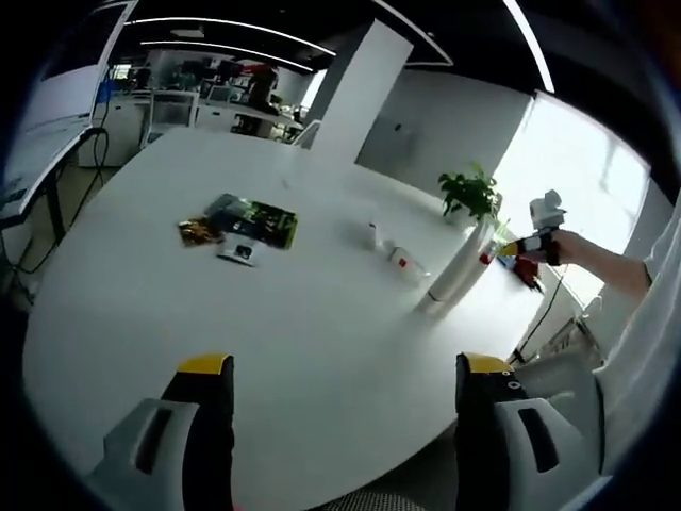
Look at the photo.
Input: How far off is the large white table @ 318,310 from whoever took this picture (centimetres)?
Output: I'd say 26.9 centimetres.
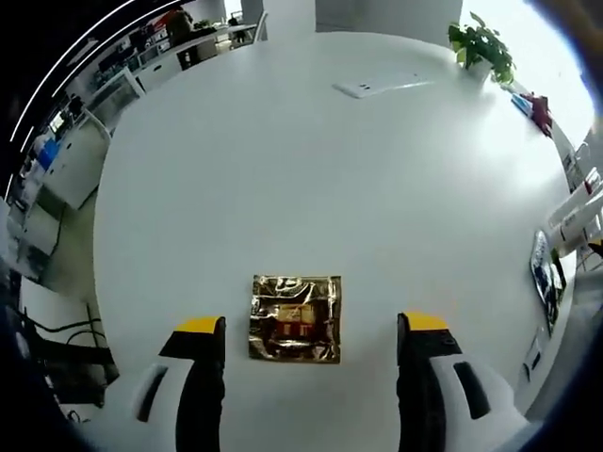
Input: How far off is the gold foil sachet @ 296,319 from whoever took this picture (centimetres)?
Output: I'd say 12.9 centimetres.
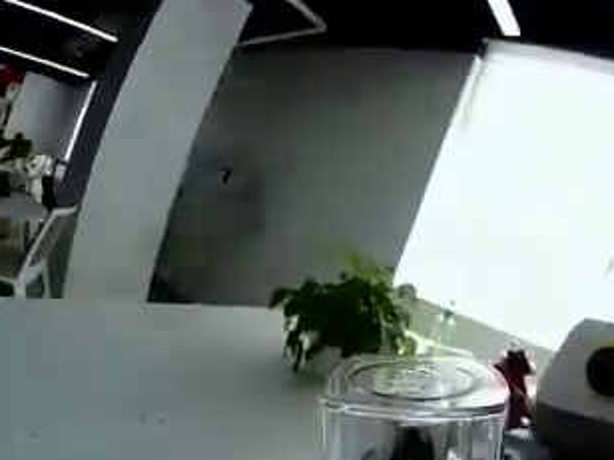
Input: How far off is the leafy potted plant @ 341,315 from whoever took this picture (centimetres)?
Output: I'd say 100.4 centimetres.
